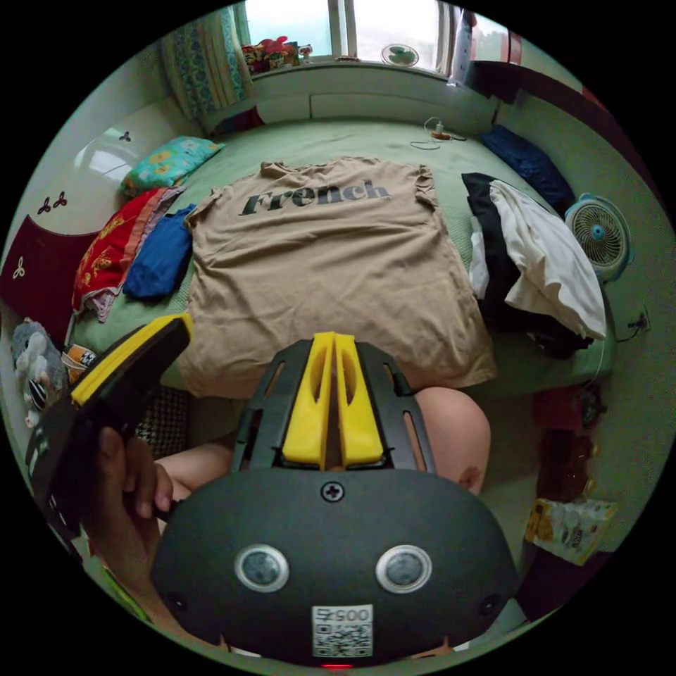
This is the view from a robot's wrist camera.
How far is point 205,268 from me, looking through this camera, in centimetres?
The depth is 32 centimetres.
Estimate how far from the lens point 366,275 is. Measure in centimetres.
29 centimetres, roughly.
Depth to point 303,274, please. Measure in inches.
12 inches from the camera.
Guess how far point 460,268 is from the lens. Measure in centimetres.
The depth is 27 centimetres.
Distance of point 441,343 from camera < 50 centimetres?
yes
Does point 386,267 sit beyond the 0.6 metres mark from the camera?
no
